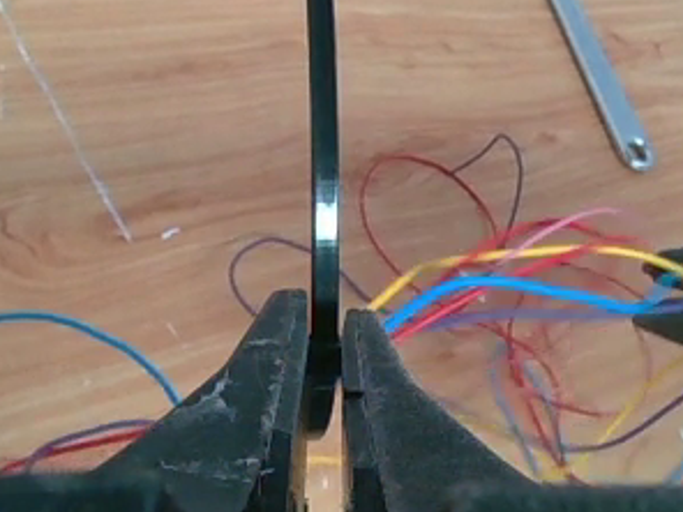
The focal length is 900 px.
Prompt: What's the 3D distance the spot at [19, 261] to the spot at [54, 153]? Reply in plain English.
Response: About 6 cm apart.

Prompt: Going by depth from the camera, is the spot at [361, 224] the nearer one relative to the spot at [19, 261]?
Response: No.

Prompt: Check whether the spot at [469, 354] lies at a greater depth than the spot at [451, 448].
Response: Yes.

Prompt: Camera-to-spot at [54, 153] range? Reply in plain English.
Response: 40 cm, roughly.

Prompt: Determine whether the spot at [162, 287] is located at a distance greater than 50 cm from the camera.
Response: No.

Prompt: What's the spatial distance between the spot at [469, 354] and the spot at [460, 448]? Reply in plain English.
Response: Roughly 36 cm in a straight line.

